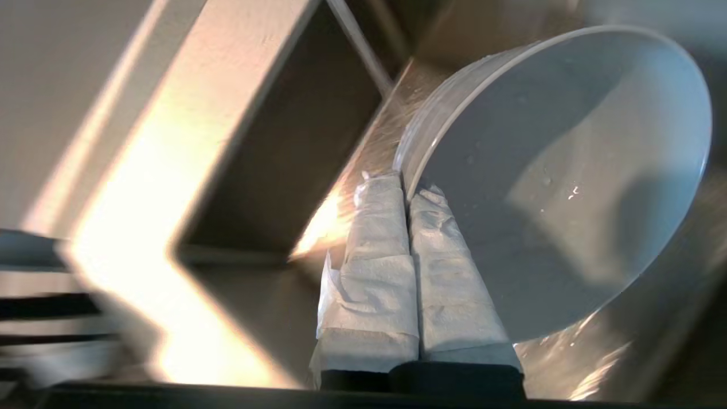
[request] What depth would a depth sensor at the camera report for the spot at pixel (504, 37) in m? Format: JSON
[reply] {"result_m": 0.418}
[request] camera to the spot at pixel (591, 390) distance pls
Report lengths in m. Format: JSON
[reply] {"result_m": 0.421}
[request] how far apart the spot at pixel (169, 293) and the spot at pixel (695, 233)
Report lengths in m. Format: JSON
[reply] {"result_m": 0.582}
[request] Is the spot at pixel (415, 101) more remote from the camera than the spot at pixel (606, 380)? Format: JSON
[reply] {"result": true}
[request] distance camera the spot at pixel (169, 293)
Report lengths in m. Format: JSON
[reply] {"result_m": 0.386}
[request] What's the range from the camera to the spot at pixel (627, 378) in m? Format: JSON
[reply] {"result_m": 0.407}
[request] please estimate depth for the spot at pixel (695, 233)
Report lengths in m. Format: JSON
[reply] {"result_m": 0.411}
